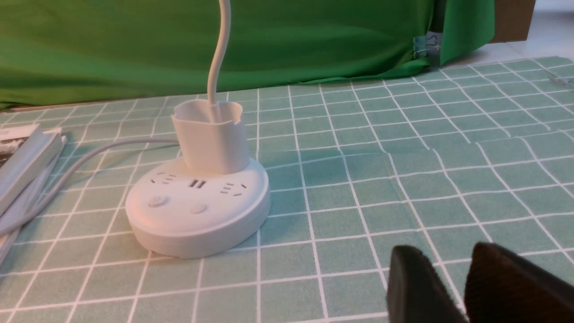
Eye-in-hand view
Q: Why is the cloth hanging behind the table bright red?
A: The cloth behind the table isn't red; it is green.
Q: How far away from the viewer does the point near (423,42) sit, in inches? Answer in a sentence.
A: The z-distance from the camera to the point near (423,42) is 24.0 inches.
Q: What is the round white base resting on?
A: It is resting on the table surface with the grid of pale lines.
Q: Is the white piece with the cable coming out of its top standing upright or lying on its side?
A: standing upright
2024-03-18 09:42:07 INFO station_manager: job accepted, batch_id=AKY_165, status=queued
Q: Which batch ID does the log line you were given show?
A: AKY_165
